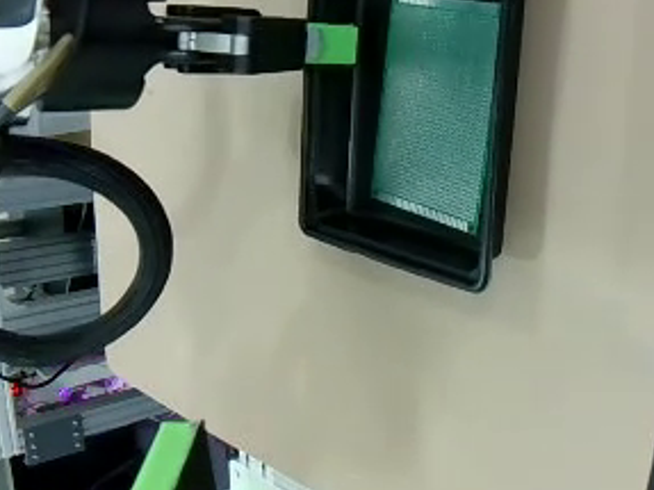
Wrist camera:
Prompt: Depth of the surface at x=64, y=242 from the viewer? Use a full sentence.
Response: Along the camera's viewing axis, the surface at x=64, y=242 is 2.282m out.

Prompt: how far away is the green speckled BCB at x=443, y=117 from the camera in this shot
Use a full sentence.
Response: As far as I can tell, the green speckled BCB at x=443, y=117 is 0.424m from the camera.

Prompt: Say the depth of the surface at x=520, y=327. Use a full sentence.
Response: Along the camera's viewing axis, the surface at x=520, y=327 is 0.407m out.

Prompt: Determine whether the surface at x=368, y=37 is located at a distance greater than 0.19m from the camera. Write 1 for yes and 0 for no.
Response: 1

